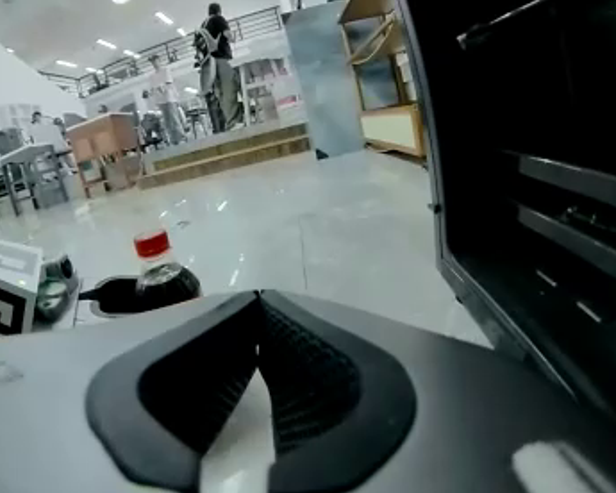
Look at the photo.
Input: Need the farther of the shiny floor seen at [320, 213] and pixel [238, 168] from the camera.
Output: pixel [238, 168]
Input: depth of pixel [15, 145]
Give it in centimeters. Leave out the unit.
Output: 246.9
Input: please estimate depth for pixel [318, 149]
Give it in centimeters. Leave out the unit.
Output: 130.7
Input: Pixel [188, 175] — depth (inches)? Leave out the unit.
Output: 70.2
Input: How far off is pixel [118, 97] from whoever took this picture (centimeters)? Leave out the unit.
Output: 455.5
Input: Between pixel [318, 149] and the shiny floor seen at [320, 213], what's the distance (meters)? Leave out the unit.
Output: 0.787
